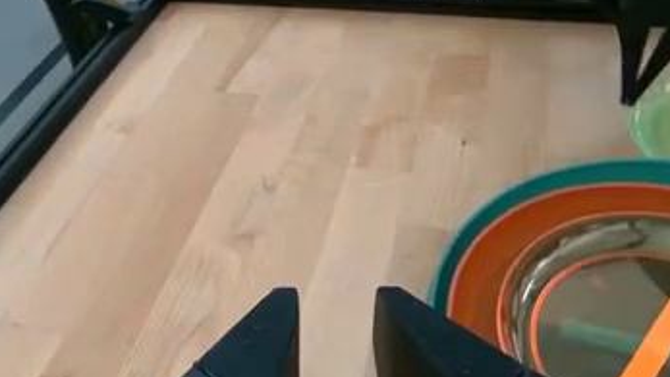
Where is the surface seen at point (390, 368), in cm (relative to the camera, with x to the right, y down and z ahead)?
(0.8, 2.7, 9.4)

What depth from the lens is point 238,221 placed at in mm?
454

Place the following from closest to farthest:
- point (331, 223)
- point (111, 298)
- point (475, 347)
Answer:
1. point (475, 347)
2. point (111, 298)
3. point (331, 223)

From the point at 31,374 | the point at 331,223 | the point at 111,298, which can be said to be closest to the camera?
the point at 31,374

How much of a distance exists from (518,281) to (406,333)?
27.4cm

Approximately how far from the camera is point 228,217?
1.500 feet

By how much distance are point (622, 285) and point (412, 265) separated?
0.125 m

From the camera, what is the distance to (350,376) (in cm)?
36.0

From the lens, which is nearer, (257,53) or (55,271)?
(55,271)

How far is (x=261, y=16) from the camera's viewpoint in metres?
0.671

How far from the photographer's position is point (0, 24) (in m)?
2.784

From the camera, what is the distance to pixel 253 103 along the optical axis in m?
0.558

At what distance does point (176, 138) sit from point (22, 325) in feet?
0.668

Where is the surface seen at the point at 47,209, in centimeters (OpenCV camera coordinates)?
(-22.6, 1.6, 47.0)

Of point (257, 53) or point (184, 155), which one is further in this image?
point (257, 53)

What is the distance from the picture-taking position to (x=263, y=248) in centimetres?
43.4

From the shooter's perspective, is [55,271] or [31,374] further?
[55,271]

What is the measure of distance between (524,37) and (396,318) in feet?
1.871

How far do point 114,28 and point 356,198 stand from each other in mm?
351

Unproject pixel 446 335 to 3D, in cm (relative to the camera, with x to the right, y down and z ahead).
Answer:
(1.5, 2.0, 8.6)

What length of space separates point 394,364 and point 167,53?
0.590 metres

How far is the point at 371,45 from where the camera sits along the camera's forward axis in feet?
2.024

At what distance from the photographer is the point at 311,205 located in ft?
1.516
